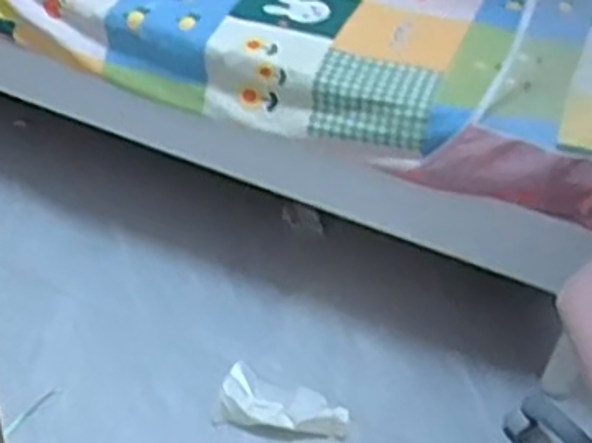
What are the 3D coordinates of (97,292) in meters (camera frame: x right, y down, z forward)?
(-0.421, 0.151, 1.932)

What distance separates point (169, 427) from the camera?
1745 millimetres

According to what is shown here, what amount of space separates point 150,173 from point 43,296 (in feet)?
1.522

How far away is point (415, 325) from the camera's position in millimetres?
2089

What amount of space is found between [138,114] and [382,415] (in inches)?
34.36

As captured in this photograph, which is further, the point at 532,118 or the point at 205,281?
the point at 205,281

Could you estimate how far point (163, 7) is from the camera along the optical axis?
168.0 centimetres

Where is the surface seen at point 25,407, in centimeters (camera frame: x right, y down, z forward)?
(-50.6, 34.8, 169.8)

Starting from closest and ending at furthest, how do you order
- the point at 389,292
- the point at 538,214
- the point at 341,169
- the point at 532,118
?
the point at 532,118, the point at 538,214, the point at 341,169, the point at 389,292

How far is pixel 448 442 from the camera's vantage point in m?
1.851

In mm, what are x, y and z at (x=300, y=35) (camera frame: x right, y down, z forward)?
(8, -331, 1634)

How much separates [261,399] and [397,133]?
1.861 ft

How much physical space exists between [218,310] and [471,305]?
534 millimetres

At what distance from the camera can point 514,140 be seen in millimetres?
1535

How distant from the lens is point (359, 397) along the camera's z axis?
1901 mm

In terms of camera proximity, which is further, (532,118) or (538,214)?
(538,214)

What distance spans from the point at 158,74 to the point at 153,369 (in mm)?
597

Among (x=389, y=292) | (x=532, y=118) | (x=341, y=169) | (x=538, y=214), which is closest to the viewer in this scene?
(x=532, y=118)

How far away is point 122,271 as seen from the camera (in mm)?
1964

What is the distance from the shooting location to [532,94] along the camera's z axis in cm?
151.9

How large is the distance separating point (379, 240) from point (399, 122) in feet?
1.341

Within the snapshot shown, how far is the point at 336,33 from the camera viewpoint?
1628mm

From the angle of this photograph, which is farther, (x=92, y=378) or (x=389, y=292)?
(x=389, y=292)
